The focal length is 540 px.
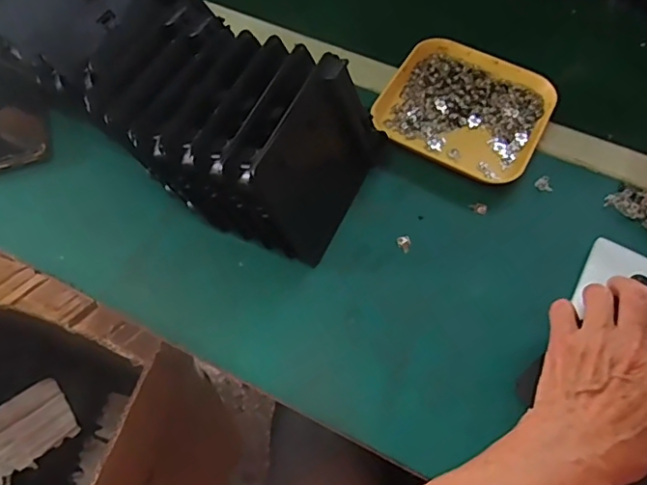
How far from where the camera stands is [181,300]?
0.419m

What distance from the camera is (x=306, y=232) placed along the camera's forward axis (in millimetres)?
427

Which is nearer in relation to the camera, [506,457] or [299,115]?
[506,457]

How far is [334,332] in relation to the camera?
44.1cm

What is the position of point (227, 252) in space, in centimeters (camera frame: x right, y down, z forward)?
(-7.9, 0.7, 44.2)

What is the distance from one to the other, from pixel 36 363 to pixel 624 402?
2.724ft

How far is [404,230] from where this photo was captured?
0.461 meters

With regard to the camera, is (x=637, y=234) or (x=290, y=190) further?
(x=637, y=234)

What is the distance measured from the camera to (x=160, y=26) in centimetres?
43.7

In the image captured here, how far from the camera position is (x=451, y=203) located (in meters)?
0.472

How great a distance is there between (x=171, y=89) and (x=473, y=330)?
0.303 metres

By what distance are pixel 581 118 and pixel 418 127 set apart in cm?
21.5

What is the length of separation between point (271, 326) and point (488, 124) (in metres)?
0.275

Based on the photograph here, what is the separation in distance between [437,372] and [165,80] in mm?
314

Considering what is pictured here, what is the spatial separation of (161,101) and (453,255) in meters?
0.264

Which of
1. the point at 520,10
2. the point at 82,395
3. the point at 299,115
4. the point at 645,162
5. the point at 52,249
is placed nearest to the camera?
the point at 299,115

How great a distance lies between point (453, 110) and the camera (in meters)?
0.515

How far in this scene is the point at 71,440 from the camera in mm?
848

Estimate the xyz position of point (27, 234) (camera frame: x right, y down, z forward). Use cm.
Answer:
(-24.8, -0.7, 44.6)

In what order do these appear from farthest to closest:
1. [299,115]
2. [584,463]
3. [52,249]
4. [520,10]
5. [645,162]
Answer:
[520,10]
[645,162]
[52,249]
[299,115]
[584,463]

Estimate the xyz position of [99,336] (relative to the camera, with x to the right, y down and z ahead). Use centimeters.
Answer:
(-22.2, 9.2, 53.8)

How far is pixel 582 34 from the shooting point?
1.939 feet

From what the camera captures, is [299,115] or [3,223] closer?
[299,115]
